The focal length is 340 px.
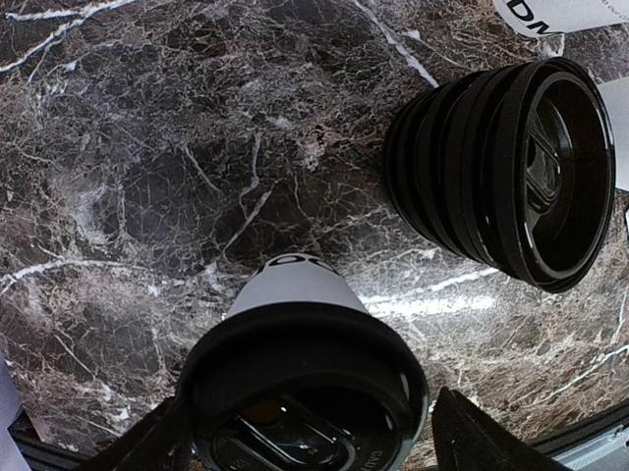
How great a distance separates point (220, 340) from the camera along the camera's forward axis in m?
0.088

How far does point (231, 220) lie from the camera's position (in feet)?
0.644

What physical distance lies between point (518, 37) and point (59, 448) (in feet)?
1.820

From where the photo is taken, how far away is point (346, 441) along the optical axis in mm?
90

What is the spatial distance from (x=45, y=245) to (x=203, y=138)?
0.143 metres

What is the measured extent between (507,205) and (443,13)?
160mm

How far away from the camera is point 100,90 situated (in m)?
0.172

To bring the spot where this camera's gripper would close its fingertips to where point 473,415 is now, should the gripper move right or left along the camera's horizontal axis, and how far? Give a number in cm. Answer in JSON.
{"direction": "right", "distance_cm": 4.1}

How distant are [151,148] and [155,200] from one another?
3.2cm

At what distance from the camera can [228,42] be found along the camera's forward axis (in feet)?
0.562

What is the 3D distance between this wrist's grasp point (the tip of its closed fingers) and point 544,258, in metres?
0.102

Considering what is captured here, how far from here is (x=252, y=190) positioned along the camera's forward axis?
193mm

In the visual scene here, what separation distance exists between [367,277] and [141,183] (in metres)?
0.152

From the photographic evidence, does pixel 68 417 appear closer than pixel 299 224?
No

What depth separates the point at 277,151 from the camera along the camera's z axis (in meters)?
0.188

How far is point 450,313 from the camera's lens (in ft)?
0.717

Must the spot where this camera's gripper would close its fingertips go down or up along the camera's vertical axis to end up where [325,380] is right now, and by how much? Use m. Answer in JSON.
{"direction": "up", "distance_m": 0.018}

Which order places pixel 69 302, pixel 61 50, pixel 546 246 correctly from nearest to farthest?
pixel 546 246 → pixel 61 50 → pixel 69 302

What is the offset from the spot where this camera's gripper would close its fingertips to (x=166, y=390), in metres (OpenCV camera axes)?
(-0.108, 0.062, 0.131)

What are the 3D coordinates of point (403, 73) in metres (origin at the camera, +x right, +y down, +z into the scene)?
(0.058, -0.098, 0.180)

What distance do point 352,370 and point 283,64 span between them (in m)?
0.165

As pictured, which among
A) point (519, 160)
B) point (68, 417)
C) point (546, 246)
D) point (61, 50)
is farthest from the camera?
point (68, 417)

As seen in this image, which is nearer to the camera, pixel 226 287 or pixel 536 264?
pixel 536 264

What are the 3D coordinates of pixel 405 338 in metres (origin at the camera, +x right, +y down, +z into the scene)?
(0.069, 0.070, 0.221)

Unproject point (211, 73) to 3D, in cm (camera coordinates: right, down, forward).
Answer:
(-5.5, -9.5, 17.5)

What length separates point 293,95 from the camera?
0.594 ft

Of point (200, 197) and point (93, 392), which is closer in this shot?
point (200, 197)
